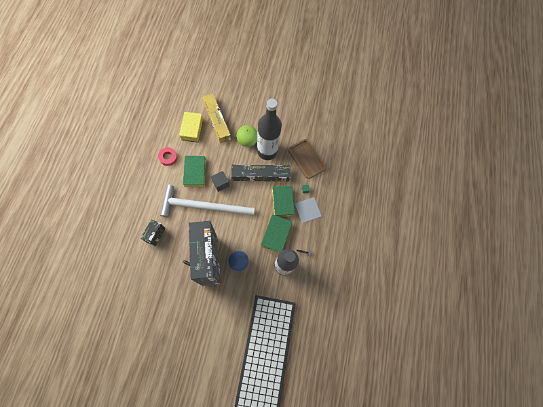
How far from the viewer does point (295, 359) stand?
104.3 centimetres

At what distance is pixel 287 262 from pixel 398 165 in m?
0.613

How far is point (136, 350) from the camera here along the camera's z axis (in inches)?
40.38

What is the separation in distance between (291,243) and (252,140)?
39.0 centimetres

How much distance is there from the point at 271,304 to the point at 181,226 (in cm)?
40.0

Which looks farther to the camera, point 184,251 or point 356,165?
point 356,165

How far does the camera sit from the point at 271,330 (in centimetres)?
104.9

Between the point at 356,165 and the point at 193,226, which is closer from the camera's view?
the point at 193,226

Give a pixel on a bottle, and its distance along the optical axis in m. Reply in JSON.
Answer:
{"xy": [286, 262], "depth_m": 0.968}

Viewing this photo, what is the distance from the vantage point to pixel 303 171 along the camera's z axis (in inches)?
48.29

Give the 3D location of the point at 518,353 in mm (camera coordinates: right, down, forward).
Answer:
(791, 482, 1084)

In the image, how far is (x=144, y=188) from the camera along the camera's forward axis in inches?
46.70

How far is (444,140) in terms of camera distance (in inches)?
51.77

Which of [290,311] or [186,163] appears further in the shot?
[186,163]

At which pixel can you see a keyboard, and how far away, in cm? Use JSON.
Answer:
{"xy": [265, 353], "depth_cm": 102.7}

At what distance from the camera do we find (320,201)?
47.53 inches

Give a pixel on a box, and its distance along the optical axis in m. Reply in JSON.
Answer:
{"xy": [216, 118], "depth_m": 1.246}

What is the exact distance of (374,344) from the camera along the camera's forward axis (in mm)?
1069

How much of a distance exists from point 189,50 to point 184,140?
0.413m

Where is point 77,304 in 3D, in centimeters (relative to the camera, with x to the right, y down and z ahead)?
(-60.7, 31.7, 105.6)
